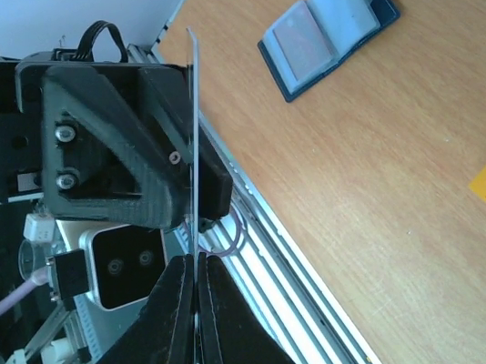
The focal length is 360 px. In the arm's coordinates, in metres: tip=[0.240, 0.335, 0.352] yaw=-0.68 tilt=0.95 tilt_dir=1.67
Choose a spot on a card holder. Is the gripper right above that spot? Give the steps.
Card holder: pixel (330, 24)
Spot straight below the gripper: (450, 223)
Error right in the image ≈ -0.094 m
Error up in the image ≈ 0.228 m
Image right, in the arm's axes = (cos(yaw), sin(yaw)) = (cos(-0.68), sin(-0.68)) = (0.778, -0.629)
Image up, in the arm's axes = (-sin(yaw), cos(yaw)) = (0.629, 0.778)
Move = error right × image right + error up × image up = -0.094 × (0.778, -0.629) + 0.228 × (0.629, 0.778) = (0.070, 0.237) m
Goal = tip + move = (0.240, 0.335) + (0.070, 0.237) = (0.310, 0.572) m
Length of the move = √(0.070² + 0.237²) = 0.247 m
Lined up (within 0.02 m)? 0.247 ≥ 0.02, so no
